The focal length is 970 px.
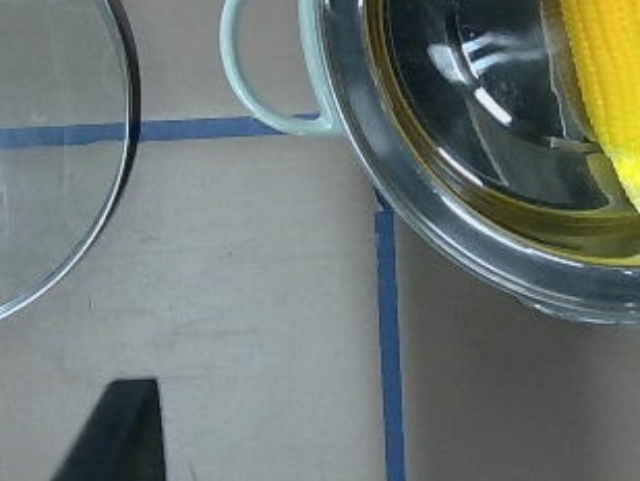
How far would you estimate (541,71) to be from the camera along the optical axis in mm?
436

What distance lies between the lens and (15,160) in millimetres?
484

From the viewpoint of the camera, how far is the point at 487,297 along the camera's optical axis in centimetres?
48.7

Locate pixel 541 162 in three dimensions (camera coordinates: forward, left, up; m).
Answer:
(0.443, -0.103, 0.036)

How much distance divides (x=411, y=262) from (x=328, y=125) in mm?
147

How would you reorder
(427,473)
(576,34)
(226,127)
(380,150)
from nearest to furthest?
(380,150), (576,34), (226,127), (427,473)

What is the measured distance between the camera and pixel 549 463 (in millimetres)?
503

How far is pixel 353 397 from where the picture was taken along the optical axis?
50.1 centimetres

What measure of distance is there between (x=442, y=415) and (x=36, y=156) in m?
0.241

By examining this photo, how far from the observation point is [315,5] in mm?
335

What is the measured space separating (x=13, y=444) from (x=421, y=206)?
0.919ft

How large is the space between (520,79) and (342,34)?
13.1 cm

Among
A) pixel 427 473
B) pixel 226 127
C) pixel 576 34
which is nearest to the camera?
pixel 576 34

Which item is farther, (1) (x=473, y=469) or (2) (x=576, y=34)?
(1) (x=473, y=469)

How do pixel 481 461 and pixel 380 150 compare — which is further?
pixel 481 461

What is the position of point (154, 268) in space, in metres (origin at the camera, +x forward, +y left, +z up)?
(0.493, 0.082, -0.014)

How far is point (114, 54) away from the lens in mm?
471

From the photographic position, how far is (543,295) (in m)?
0.352

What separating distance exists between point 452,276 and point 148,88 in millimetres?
177

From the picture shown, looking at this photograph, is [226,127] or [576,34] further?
[226,127]

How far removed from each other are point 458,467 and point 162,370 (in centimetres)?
16.0

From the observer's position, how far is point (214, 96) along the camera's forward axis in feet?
1.555

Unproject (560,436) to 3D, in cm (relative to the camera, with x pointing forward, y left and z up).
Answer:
(50.0, -12.4, -10.0)
